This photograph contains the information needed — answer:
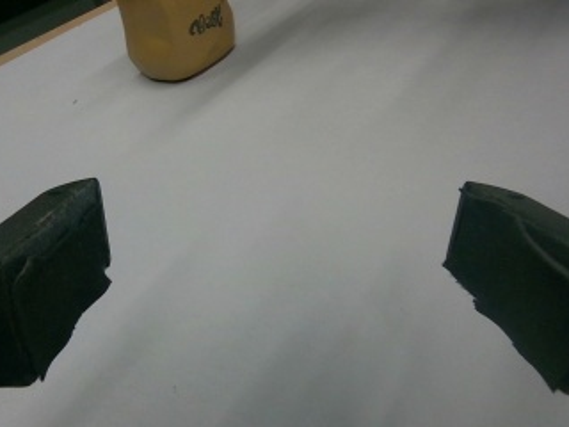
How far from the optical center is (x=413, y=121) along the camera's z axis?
8.66 inches

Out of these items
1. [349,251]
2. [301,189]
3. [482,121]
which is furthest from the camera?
[482,121]

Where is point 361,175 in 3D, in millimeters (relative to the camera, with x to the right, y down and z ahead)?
(38, -19, 194)

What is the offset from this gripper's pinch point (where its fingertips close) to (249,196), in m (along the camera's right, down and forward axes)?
(-0.013, -0.004, 0.083)

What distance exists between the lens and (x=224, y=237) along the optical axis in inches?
6.86

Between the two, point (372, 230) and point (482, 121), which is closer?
point (372, 230)

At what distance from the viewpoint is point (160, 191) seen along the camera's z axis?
200 millimetres

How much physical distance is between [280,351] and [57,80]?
30.5 centimetres

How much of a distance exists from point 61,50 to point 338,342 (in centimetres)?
38.6

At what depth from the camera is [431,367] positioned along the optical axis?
5.04 inches

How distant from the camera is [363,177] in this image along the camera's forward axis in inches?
7.60

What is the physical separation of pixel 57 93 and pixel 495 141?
308 mm

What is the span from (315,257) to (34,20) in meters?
1.83

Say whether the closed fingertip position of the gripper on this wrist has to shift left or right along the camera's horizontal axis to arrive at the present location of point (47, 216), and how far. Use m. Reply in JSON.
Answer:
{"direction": "left", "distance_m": 0.043}

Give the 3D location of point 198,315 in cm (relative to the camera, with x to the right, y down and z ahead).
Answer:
(-3.4, 4.0, 14.8)

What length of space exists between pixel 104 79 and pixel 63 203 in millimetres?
266

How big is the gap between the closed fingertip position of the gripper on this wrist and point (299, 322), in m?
0.06

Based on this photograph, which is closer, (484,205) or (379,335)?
(484,205)

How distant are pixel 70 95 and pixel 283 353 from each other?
10.66 inches

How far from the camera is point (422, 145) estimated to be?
0.673 feet

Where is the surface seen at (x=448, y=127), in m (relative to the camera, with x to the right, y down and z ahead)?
(0.087, -0.046, 0.214)

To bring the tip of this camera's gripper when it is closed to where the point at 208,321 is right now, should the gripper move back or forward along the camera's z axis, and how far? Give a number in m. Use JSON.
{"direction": "forward", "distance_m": 0.038}

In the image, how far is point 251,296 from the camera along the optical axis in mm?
152

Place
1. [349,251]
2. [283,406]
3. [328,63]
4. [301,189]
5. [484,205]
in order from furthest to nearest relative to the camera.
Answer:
[328,63]
[301,189]
[349,251]
[283,406]
[484,205]

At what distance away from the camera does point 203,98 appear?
0.26m

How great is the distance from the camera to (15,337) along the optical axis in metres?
0.06

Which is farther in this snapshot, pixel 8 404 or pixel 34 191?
pixel 34 191
